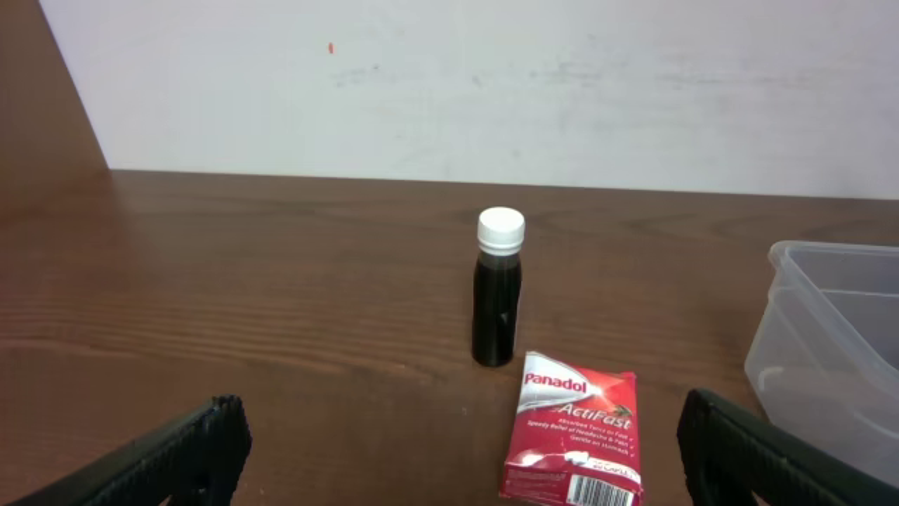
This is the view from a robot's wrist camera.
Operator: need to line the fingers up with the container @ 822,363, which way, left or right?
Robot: That's right.
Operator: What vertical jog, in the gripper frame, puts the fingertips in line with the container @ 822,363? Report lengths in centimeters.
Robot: It's 9.3 cm down in the gripper's frame.
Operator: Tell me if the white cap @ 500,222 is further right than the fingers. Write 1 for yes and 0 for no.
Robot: 1
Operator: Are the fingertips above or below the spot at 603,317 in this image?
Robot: In the image, the fingertips are below the spot at 603,317.
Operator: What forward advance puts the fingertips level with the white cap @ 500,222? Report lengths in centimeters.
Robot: I'd say 19.6 cm.
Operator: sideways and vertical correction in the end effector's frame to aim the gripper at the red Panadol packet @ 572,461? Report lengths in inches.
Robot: Move 2.4 in right and 4.9 in down.
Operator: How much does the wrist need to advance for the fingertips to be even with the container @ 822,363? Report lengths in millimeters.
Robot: It's 129 mm.
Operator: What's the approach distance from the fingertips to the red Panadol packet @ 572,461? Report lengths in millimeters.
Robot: 91 mm ahead.
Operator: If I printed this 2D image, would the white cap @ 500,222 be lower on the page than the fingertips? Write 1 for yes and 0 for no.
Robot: 0.
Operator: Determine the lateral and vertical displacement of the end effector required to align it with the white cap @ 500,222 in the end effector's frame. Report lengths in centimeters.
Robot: It's 3.0 cm right and 3.6 cm down.
